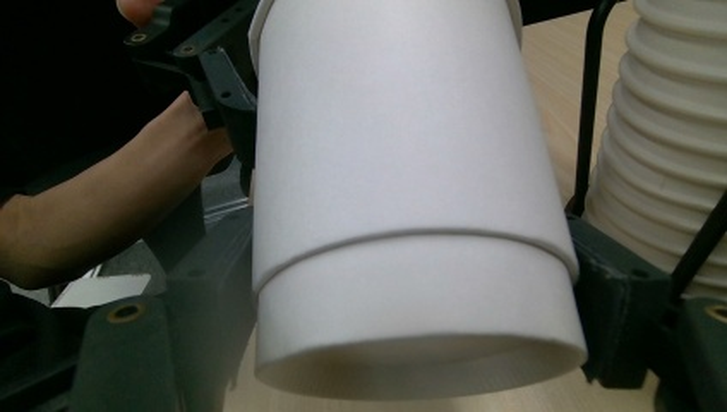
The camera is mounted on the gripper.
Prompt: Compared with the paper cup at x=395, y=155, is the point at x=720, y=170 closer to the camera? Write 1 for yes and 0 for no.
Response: 0

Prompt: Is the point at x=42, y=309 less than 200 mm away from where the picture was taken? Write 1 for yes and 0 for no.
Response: 0

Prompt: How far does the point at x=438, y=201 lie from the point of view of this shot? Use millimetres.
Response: 51

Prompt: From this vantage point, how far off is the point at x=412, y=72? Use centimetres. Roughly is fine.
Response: 6

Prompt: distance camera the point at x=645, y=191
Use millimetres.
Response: 149

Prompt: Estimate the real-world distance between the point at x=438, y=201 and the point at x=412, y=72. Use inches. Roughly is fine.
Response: 1

